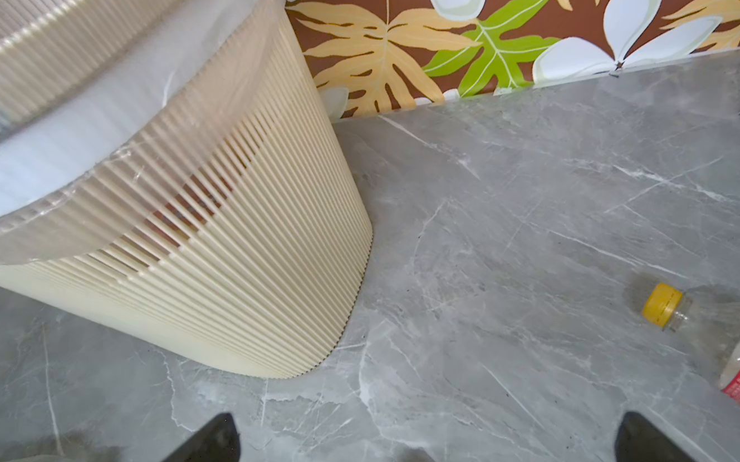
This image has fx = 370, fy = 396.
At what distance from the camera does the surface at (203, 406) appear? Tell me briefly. 0.391 m, roughly.
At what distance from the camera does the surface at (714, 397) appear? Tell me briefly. 0.244 m, roughly.
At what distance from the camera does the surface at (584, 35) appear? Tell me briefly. 0.452 m, roughly.
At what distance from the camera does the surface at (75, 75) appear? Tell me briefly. 0.151 m, roughly.
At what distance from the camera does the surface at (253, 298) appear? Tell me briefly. 0.269 m, roughly.
